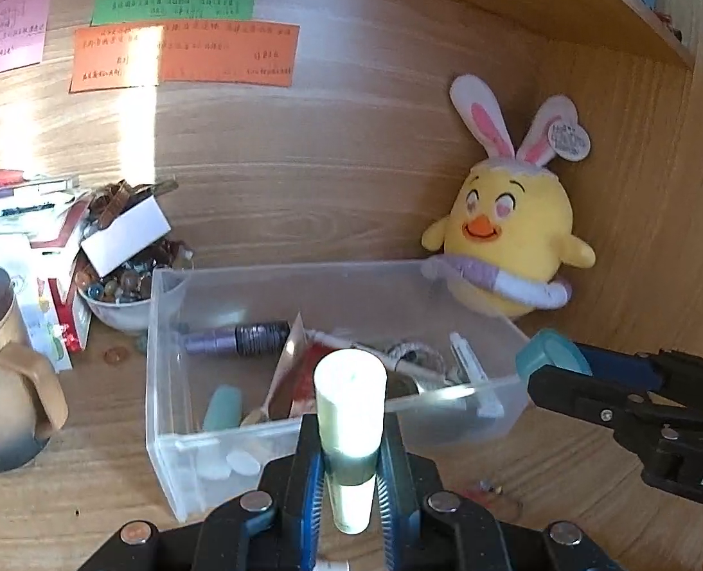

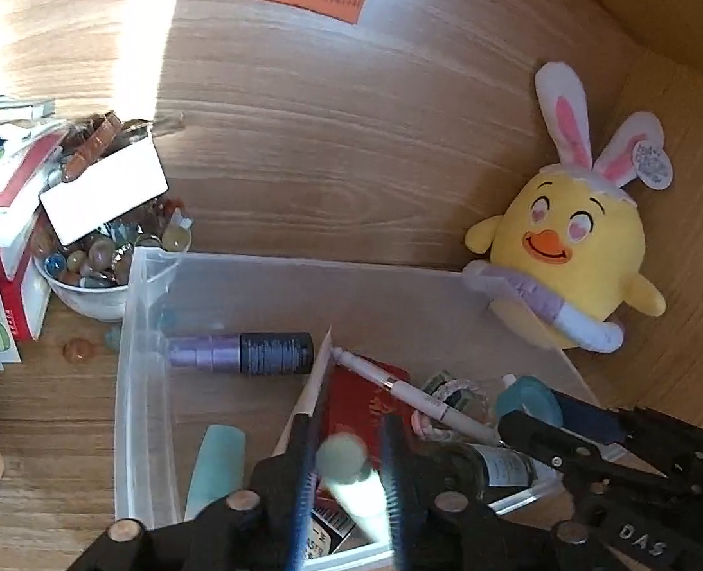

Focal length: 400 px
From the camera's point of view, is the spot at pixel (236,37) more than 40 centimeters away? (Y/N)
N
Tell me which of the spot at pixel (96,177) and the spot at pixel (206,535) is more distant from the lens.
the spot at pixel (96,177)
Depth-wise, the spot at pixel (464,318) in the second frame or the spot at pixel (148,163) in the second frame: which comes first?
the spot at pixel (148,163) in the second frame
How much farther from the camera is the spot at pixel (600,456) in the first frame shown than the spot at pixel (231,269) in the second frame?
6.4 centimeters
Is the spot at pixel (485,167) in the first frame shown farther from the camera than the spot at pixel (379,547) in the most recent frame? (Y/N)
Y
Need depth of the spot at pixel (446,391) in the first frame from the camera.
21.3 centimeters
